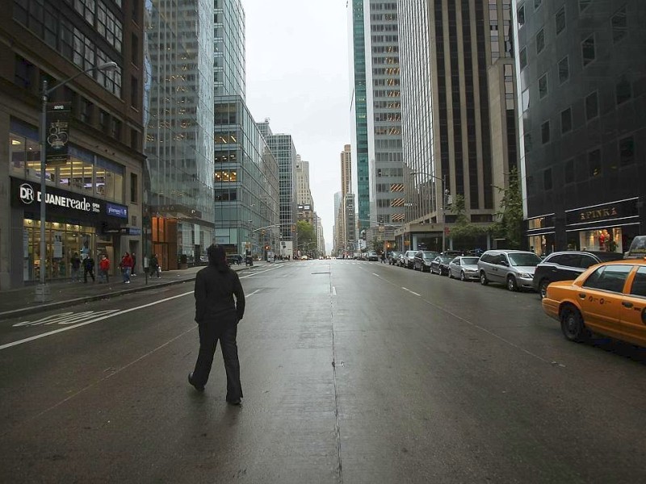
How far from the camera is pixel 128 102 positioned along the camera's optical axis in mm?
31797

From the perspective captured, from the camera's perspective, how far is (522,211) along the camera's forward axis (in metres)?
38.2

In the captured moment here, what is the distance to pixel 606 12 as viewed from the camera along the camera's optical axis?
25578mm

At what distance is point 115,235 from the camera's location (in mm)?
30500

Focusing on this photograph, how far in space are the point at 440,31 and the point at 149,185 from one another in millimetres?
56806

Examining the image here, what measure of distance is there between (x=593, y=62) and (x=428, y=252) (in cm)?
1707

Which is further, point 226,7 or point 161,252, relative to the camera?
point 226,7

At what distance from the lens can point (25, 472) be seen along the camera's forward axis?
3377 millimetres

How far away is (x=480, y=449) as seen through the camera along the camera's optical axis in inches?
144

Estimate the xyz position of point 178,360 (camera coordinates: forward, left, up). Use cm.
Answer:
(675, 217, -179)

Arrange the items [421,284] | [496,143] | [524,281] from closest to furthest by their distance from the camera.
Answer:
1. [524,281]
2. [421,284]
3. [496,143]

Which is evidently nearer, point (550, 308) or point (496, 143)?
point (550, 308)

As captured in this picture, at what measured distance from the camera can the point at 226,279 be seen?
500 centimetres

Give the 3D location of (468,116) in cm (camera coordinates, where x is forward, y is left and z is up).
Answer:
(7188, -2327, 2005)

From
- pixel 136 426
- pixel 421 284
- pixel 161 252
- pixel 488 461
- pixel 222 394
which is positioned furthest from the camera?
pixel 161 252

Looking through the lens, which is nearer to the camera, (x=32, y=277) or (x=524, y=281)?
(x=524, y=281)

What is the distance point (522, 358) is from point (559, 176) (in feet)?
91.7

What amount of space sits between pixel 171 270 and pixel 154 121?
43.8ft

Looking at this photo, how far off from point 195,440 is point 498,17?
84256mm

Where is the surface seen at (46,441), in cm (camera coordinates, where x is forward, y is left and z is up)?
(393, 241, -174)

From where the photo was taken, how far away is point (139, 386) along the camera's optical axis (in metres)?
5.48

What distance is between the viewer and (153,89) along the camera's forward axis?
39.2 m

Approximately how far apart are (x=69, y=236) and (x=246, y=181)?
169 ft
